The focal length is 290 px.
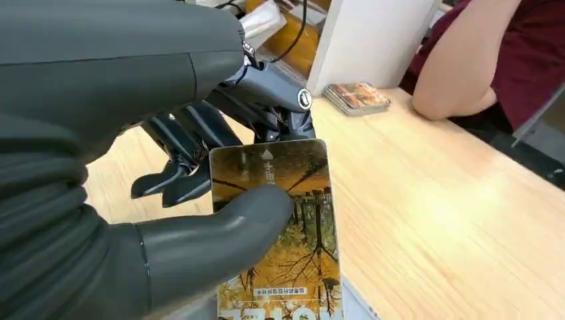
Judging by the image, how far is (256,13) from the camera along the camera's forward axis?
1.309 ft

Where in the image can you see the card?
[297,248]
